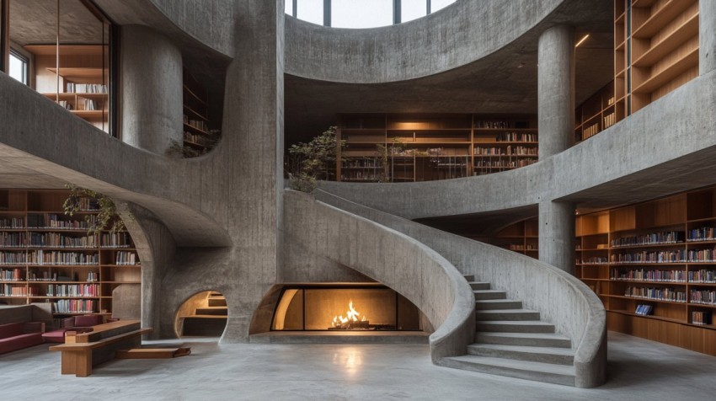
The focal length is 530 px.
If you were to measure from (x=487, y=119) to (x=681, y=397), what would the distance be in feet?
40.7

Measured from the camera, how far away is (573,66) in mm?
10641

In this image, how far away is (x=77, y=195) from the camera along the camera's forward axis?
891 centimetres

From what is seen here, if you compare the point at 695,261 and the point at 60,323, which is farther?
the point at 60,323

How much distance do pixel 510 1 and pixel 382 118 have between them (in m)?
6.77

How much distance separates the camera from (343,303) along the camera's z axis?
41.4 feet

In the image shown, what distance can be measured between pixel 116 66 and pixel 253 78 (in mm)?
2499

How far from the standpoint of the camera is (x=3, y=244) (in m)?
10.6

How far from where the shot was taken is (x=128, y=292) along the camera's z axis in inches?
421

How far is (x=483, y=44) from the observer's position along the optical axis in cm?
1212

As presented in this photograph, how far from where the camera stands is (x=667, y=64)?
8.09 m

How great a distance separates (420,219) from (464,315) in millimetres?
6853

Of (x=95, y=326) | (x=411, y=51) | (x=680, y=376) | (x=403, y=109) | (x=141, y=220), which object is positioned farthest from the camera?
(x=403, y=109)

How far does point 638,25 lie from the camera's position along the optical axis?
841 cm

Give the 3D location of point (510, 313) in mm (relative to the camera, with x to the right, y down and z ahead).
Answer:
(2353, 1744, 8180)

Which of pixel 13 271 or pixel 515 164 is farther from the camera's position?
pixel 515 164

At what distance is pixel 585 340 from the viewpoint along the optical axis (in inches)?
246

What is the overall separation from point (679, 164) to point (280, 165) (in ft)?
22.9

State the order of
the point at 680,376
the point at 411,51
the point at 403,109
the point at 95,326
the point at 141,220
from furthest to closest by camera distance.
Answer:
the point at 403,109
the point at 411,51
the point at 141,220
the point at 95,326
the point at 680,376

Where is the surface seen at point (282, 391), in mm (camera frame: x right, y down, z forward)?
(-841, 2129, 5930)

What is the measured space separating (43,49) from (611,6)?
35.5 ft

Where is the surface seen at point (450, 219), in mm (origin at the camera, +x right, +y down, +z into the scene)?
(2469, 507, 14227)

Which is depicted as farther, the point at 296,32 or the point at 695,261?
the point at 296,32
